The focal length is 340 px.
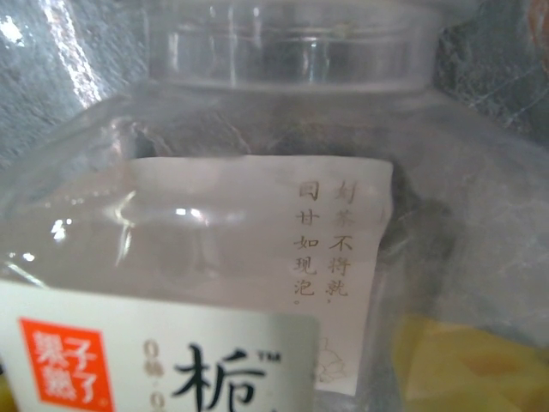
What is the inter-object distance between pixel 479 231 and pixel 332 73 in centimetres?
5.9

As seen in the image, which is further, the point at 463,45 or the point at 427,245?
the point at 427,245

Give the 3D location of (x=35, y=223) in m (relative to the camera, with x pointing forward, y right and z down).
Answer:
(0.064, -0.047, 0.004)

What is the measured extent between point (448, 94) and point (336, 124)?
2.6 centimetres

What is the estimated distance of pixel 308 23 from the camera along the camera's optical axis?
0.065 metres

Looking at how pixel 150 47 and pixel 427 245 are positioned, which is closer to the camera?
pixel 150 47

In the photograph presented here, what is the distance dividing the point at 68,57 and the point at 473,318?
125 millimetres

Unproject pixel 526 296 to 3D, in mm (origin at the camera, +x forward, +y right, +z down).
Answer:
(101, 76, 28)

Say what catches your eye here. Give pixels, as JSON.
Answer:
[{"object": "clear white-labelled bottle", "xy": [258, 257]}]

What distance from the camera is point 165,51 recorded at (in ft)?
0.212

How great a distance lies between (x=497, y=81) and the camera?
2.87 inches

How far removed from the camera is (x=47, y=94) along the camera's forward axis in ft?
0.216

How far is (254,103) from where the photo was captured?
70 mm

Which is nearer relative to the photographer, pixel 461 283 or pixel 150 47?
pixel 150 47

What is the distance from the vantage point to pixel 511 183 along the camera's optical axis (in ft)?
0.276

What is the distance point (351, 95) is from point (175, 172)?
0.040 metres

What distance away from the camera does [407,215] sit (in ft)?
0.279

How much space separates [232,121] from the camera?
0.071m
